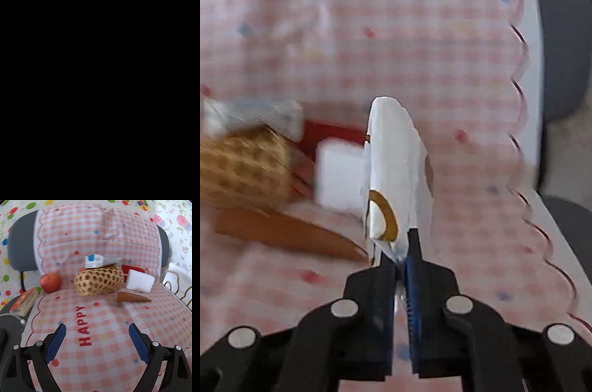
[request] How much extra depth does the spot at (356, 50) have over the white paper bag @ (393, 173)?
Options: 21.0 centimeters | 4.4 centimeters | 45.8 centimeters | 9.6 centimeters
[reply] 21.0 centimeters
[request] i need the depth for the spot at (310, 179)
Options: 7.8 centimeters | 82.3 centimeters | 17.1 centimeters | 37.5 centimeters
[reply] 37.5 centimeters
[request] Depth-wise, the spot at (570, 189) or the spot at (350, 187): which comes first?
Options: the spot at (350, 187) | the spot at (570, 189)
[reply] the spot at (350, 187)
